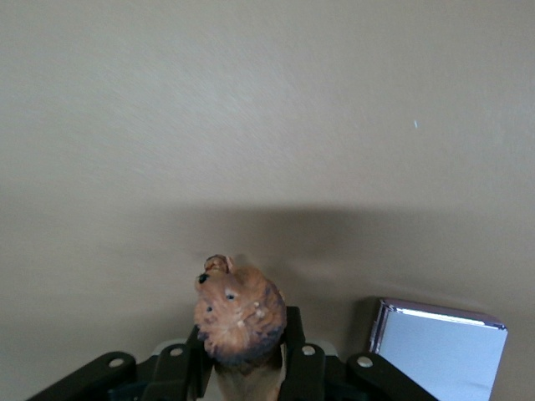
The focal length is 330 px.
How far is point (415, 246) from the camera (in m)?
0.192
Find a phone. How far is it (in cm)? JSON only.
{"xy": [439, 355], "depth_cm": 18.6}
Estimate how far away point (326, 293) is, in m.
0.195
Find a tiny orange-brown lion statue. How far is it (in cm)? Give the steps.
Pixel: (239, 315)
Endpoints: (198, 327), (284, 327)
Size in the image = 284 - 198 = 86 px
Real size ≈ 3.2 cm
Distance from the camera = focal length × real size / size in the image = 330 × 3.2 / 86 = 12.3 cm
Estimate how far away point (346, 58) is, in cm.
17.7
